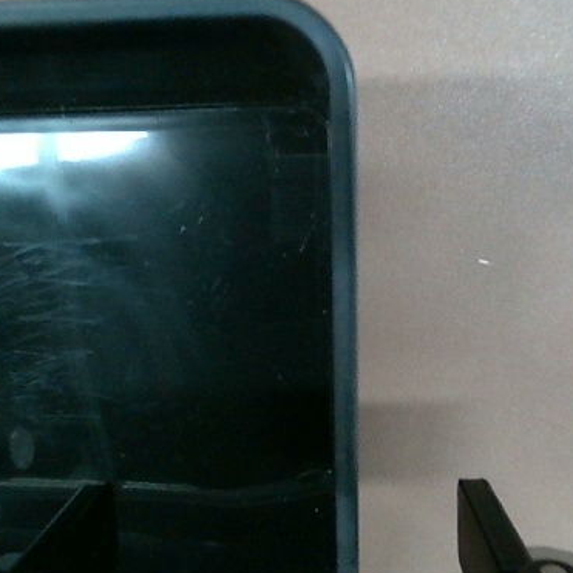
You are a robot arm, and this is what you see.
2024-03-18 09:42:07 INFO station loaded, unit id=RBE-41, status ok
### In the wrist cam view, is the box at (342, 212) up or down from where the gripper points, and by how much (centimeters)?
Up 7.6 cm

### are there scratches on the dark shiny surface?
yes, there are

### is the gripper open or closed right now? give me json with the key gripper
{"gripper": "open"}

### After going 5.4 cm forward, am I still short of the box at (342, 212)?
No

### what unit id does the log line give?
RBE-41

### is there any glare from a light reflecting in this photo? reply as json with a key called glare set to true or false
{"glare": true}

